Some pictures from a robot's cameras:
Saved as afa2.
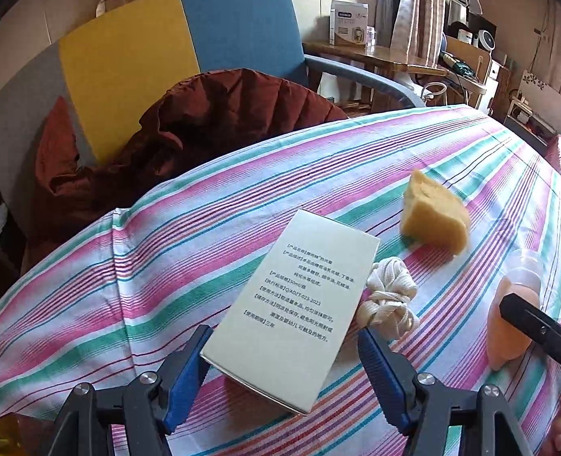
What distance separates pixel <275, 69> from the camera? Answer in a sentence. Seen from the camera, pixel <275, 69> lies at a depth of 69.8 centimeters.
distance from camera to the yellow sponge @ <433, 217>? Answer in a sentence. The camera sees the yellow sponge @ <433, 217> at a depth of 16.6 centimeters.
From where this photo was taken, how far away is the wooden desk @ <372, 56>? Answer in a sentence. The image puts the wooden desk @ <372, 56> at a depth of 71.5 centimeters.
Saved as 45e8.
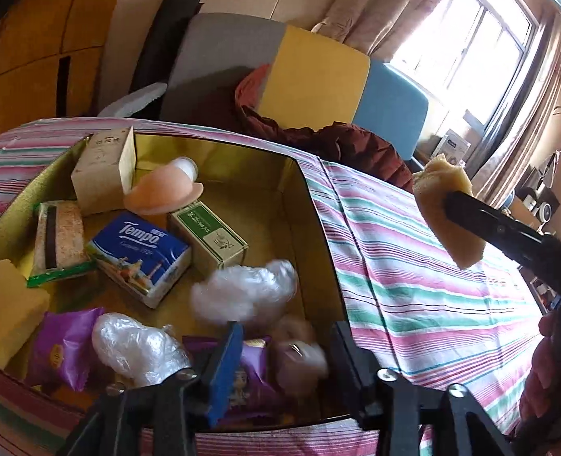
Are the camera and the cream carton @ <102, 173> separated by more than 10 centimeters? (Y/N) Y
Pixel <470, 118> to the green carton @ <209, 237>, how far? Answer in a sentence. The distance separating pixel <470, 118> and the green carton @ <209, 237> is roughly 191.7 centimeters.
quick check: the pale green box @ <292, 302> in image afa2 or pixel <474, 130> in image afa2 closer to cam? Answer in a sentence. Between the pale green box @ <292, 302> in image afa2 and pixel <474, 130> in image afa2, the one closer to the camera is the pale green box @ <292, 302> in image afa2.
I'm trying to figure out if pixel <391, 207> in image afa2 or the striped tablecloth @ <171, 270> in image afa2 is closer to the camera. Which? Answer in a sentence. Comparing pixel <391, 207> in image afa2 with the striped tablecloth @ <171, 270> in image afa2, the nearer to the camera is the striped tablecloth @ <171, 270> in image afa2.
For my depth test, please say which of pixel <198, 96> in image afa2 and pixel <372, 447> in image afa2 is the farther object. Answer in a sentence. Of pixel <198, 96> in image afa2 and pixel <372, 447> in image afa2, the camera is farther from pixel <198, 96> in image afa2.
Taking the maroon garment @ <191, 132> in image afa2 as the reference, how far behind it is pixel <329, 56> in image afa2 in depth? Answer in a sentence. The distance from the camera to pixel <329, 56> in image afa2 minus the distance to the maroon garment @ <191, 132> in image afa2 comes out to 47.0 centimeters.
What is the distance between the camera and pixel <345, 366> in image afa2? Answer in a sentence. The camera sees pixel <345, 366> in image afa2 at a depth of 12.4 centimeters.
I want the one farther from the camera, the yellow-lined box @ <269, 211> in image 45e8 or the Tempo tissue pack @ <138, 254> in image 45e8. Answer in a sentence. Looking at the yellow-lined box @ <269, 211> in image 45e8 and the Tempo tissue pack @ <138, 254> in image 45e8, the one further back is the yellow-lined box.
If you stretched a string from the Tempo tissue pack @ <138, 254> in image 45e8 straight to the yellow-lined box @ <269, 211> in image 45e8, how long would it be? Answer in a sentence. The estimated distance from the yellow-lined box @ <269, 211> in image 45e8 to the Tempo tissue pack @ <138, 254> in image 45e8 is 16.0 centimeters.
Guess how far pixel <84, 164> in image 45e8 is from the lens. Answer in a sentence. The camera sees pixel <84, 164> in image 45e8 at a depth of 16.9 centimeters.
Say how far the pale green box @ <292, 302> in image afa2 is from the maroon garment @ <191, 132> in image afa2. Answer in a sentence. In the real scene, the pale green box @ <292, 302> in image afa2 and the maroon garment @ <191, 132> in image afa2 are separated by 38.0 centimeters, point to point.
